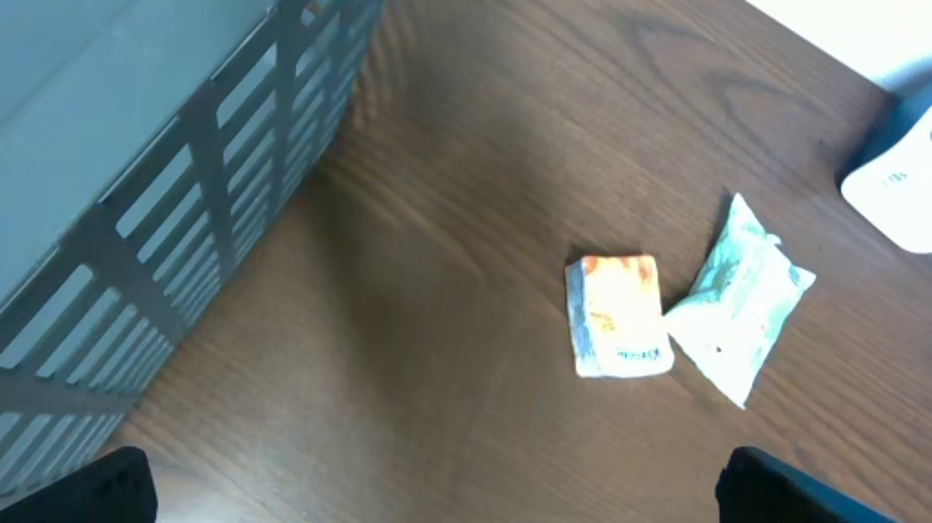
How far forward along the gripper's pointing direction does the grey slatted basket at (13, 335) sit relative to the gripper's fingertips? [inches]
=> 1.3 inches.
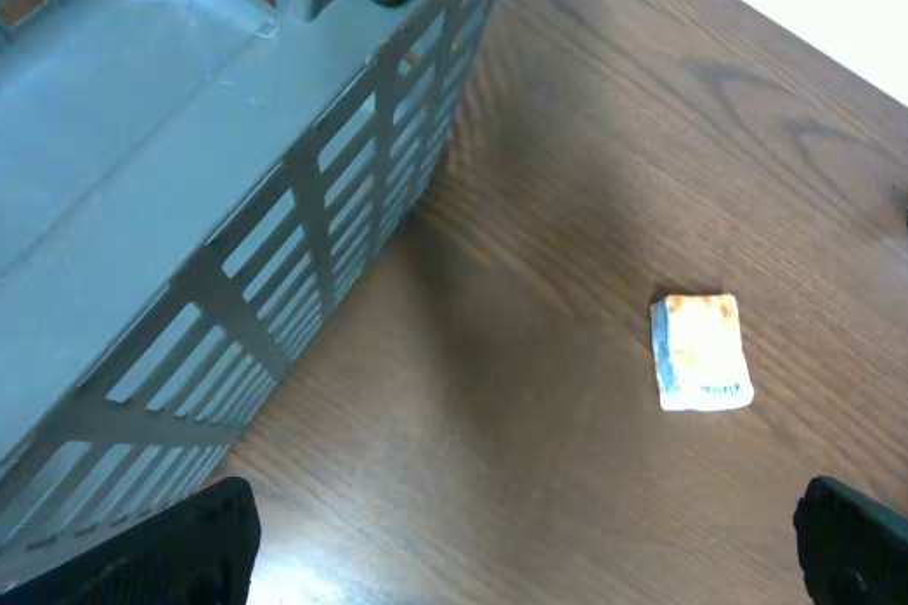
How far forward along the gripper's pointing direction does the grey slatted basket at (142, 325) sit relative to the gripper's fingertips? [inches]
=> 1.3 inches.
